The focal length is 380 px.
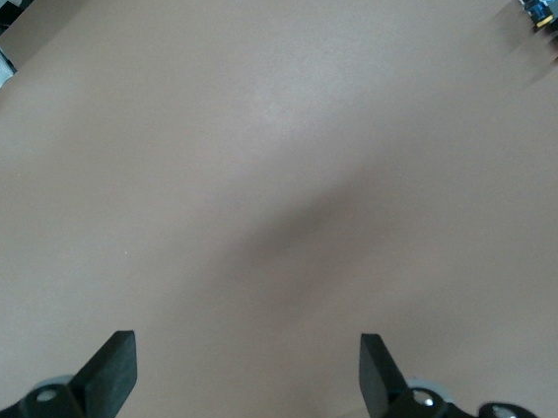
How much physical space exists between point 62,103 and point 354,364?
1.520ft

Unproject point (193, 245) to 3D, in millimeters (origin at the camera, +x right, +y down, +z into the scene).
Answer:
(-101, 44, 454)

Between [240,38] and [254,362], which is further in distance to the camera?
[254,362]

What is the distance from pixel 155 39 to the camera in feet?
1.336

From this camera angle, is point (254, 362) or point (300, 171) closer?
point (300, 171)

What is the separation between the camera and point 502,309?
1.461 feet

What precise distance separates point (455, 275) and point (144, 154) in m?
0.384

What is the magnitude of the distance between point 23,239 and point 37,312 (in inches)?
3.84

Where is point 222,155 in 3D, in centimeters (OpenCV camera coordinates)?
(-6.4, -6.0, 42.9)

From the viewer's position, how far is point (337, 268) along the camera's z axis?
17.62 inches

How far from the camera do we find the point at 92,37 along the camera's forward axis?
411 millimetres

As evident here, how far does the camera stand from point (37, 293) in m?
0.480

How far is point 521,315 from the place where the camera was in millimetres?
445

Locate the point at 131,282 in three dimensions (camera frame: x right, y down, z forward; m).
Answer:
(-0.182, 0.091, 0.469)

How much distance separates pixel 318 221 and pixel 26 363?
0.432 metres

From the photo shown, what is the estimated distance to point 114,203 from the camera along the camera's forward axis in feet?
1.472

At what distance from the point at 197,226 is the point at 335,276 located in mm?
172

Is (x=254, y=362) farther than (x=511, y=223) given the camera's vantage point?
Yes

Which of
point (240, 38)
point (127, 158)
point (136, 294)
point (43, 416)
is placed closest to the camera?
point (43, 416)

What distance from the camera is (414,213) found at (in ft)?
1.406

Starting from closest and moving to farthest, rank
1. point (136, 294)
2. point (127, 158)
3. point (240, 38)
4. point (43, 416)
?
point (43, 416)
point (240, 38)
point (127, 158)
point (136, 294)

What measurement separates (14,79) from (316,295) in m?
0.428

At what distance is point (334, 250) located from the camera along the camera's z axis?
44.4 cm
